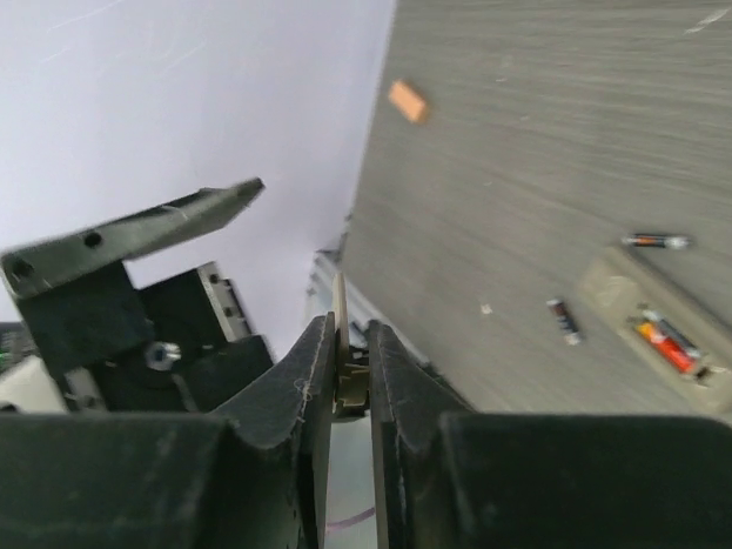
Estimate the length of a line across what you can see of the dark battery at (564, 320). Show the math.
True span ≈ 4.2 cm
Edges: (553, 299), (577, 343)
Apparent span = √((577 - 553)² + (343 - 299)²) = 50 px
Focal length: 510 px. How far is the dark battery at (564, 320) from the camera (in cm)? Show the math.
Distance = focal length × true span / apparent span = 510 × 4.2 / 50 = 42.8 cm
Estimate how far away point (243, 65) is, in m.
0.680
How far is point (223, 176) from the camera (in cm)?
73.4
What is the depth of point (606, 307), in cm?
37.5
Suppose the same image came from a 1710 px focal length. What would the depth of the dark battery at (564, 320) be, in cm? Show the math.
Distance = focal length × true span / apparent span = 1710 × 4.2 / 50 = 143.6 cm
